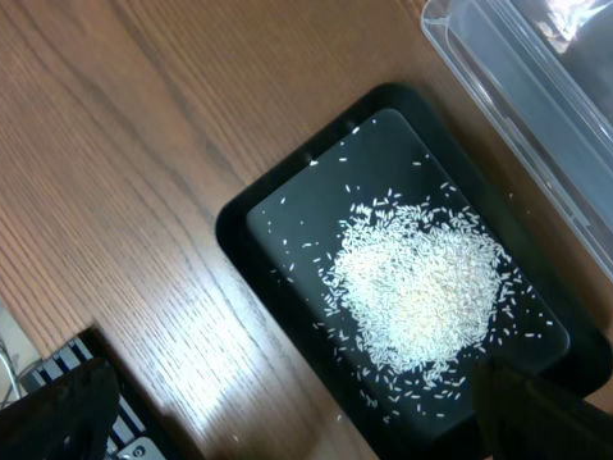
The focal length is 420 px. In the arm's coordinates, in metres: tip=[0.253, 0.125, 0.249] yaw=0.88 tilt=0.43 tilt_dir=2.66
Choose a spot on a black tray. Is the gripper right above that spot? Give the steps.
Black tray: at (385, 147)
Going straight down, the gripper lands at: (319, 258)
Error right in the picture ≈ 0.054 m
Error up in the picture ≈ 0.093 m
Picture right, in the arm's axes = (cos(yaw), sin(yaw)) = (cos(0.88), sin(0.88)) = (0.637, 0.771)
Picture up, in the arm's axes = (-sin(yaw), cos(yaw)) = (-0.771, 0.637)
Move = error right × picture right + error up × picture up = 0.054 × (0.637, 0.771) + 0.093 × (-0.771, 0.637) = (-0.037, 0.101) m
Target = tip + move = (0.253, 0.125) + (-0.037, 0.101) = (0.216, 0.226) m
Length of the move = √((-0.037)² + 0.101²) = 0.108 m
Lined up (within 0.02 m)? 0.108 ≥ 0.02, so no
